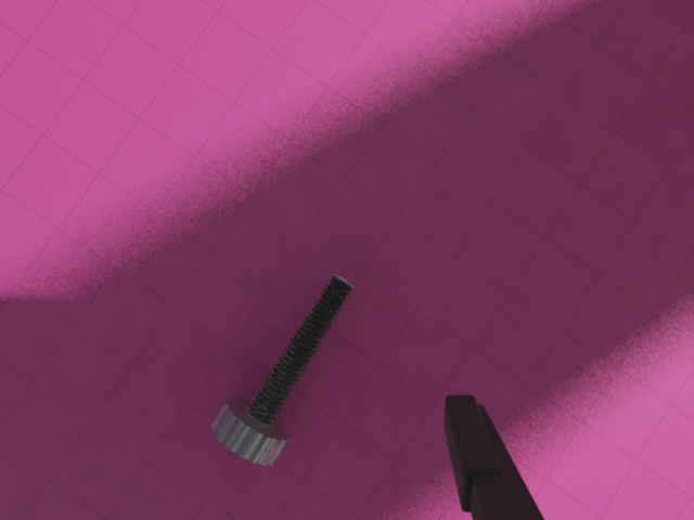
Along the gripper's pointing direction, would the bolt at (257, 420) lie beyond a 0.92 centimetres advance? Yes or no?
yes
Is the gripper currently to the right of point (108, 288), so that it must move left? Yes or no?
yes
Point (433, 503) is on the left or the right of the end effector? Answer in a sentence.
With the gripper as reference, point (433, 503) sits to the right.
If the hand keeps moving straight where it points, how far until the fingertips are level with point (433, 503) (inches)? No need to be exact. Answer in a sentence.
Along the gripper's pointing direction, point (433, 503) lies ahead of the fingertips by 1 inch.
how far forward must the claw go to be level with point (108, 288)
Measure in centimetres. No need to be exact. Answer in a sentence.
Looking down the gripper's axis, the fingertips are behind point (108, 288) by 4 centimetres.
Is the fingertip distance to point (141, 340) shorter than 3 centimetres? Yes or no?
no
